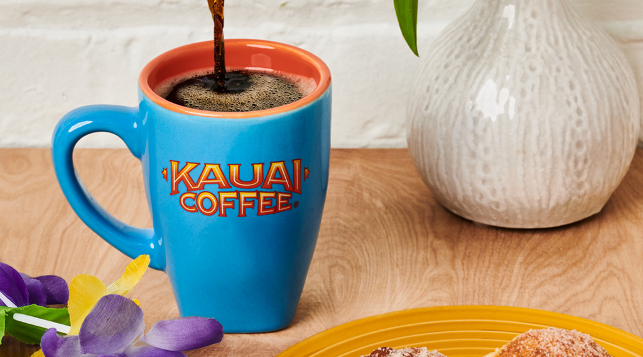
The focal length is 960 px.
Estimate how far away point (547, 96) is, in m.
0.491
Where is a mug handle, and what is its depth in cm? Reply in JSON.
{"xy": [78, 190], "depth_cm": 44.6}
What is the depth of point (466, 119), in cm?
50.2
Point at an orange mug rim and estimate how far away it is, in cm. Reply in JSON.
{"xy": [237, 114], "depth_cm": 40.7}
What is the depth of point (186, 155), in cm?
41.5
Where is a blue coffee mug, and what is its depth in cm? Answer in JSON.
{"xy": [218, 186], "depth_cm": 41.6}
